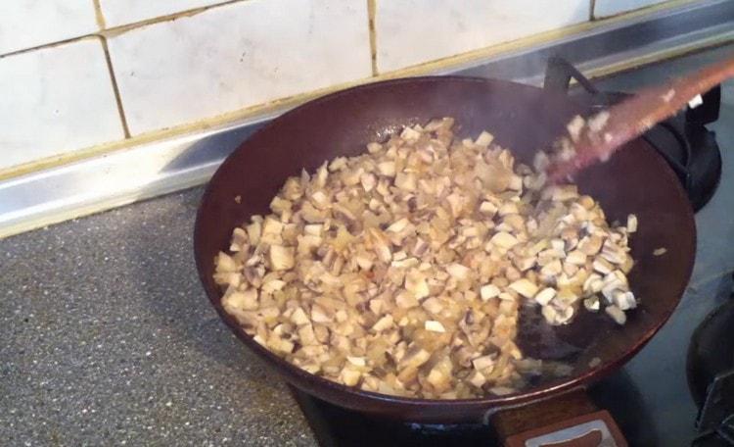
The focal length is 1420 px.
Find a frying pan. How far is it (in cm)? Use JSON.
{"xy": [511, 131], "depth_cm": 87.2}
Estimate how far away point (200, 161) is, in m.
0.89
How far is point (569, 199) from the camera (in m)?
0.83
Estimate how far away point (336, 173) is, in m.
0.85
